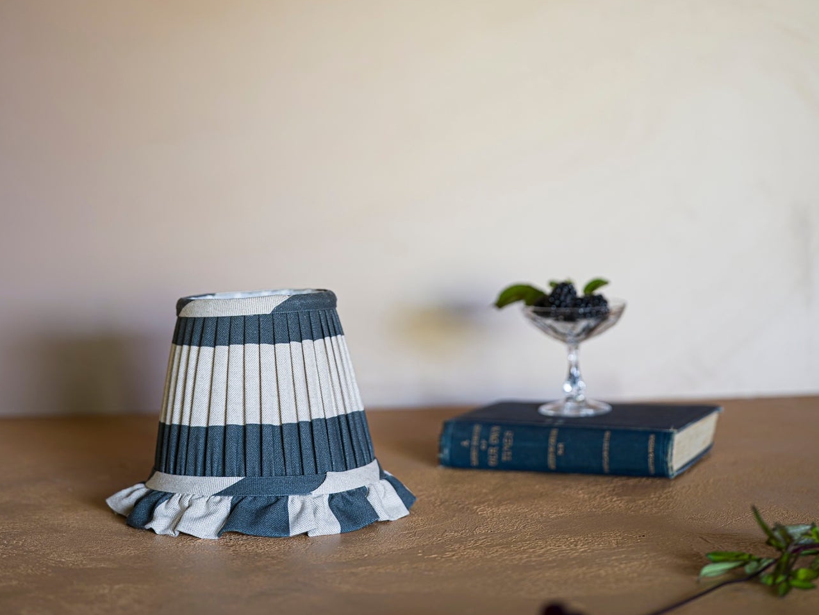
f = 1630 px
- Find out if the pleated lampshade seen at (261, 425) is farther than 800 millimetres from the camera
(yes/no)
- yes
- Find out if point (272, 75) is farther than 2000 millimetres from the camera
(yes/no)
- no
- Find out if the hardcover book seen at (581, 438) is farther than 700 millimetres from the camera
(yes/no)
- yes
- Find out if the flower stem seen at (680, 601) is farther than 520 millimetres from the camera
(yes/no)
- yes
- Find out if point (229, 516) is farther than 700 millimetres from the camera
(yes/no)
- yes
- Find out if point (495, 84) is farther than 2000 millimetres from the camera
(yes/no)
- no
